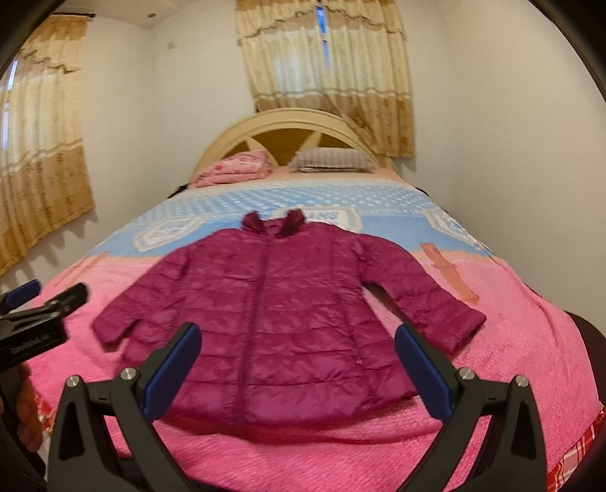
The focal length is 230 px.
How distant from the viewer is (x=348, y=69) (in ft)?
4.687

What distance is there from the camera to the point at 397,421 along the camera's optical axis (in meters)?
0.216

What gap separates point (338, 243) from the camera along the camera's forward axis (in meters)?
0.543

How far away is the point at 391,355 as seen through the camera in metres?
0.274

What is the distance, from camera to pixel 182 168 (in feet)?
6.793

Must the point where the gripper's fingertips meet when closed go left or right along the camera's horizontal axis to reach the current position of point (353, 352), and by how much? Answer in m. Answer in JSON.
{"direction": "right", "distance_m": 0.077}

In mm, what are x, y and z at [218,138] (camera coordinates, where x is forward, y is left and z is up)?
(1867, 717, 1110)

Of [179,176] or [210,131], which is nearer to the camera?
[210,131]

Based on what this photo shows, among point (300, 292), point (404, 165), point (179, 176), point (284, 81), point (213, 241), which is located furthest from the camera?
point (179, 176)

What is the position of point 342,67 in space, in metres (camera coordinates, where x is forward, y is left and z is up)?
(1.439, -0.399, 1.616)

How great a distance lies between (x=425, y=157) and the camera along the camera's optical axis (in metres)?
1.731

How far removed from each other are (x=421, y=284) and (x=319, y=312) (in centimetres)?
20.4

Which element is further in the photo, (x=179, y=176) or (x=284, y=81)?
(x=179, y=176)

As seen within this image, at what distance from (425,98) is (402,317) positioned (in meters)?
2.108

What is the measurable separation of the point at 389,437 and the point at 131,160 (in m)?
2.555

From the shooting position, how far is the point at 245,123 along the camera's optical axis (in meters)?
1.778

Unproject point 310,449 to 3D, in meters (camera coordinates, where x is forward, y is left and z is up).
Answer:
(0.217, -0.019, -0.239)

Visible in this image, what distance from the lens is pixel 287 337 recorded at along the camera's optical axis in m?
0.329

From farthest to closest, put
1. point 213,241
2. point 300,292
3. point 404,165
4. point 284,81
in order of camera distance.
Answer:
point 404,165 > point 284,81 > point 213,241 > point 300,292

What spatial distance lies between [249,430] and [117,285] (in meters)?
0.522

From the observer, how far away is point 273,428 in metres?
0.236

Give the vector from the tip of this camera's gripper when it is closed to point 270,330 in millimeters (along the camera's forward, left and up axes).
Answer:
(211, 39, -74)

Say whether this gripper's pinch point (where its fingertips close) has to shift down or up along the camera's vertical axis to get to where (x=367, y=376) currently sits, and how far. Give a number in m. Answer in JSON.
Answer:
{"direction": "down", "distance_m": 0.112}

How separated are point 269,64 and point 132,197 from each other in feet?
5.823

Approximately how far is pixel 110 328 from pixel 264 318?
314 mm

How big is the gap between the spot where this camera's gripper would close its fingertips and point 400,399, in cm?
20.9

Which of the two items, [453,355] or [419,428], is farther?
[453,355]
